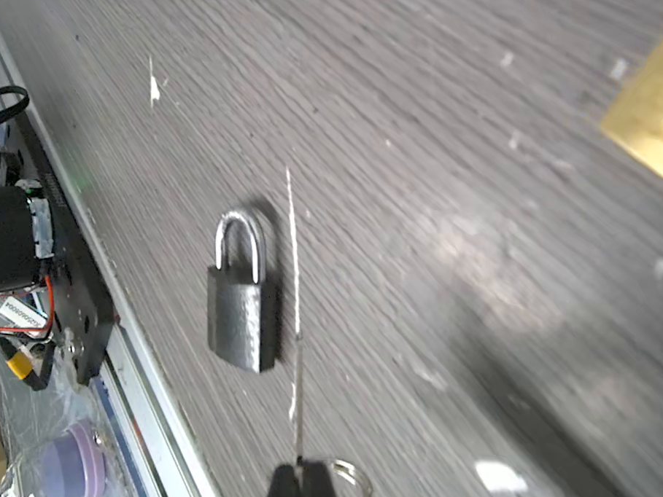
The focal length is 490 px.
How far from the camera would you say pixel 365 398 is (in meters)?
0.145

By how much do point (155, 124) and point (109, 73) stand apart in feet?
0.184

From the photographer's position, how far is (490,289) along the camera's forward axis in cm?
11.4

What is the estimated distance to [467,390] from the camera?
0.122 meters

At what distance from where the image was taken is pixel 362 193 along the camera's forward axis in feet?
0.447

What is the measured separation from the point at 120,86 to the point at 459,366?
205mm

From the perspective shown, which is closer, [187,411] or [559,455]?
[559,455]

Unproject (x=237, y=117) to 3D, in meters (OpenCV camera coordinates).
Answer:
(-0.035, -0.045, 0.172)

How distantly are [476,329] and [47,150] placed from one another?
31.4 cm

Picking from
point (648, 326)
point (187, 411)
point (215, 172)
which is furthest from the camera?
point (187, 411)

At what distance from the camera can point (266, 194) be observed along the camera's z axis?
0.543 feet

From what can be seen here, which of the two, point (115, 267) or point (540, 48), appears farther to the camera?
point (115, 267)

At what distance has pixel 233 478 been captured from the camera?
199 mm

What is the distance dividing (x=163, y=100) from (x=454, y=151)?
142mm

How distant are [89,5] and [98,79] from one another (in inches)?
1.56

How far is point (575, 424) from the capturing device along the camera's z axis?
0.345 feet

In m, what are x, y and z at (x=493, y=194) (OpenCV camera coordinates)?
(0.035, -0.012, 0.110)

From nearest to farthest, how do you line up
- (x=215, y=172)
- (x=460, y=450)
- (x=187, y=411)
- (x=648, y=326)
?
(x=648, y=326) → (x=460, y=450) → (x=215, y=172) → (x=187, y=411)

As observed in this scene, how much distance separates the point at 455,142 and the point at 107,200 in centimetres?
21.0

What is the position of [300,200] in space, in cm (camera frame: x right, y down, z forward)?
(-1.0, -1.5, 15.4)

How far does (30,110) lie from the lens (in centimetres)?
34.1

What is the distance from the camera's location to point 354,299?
0.470 ft

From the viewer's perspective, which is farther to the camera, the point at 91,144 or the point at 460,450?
the point at 91,144
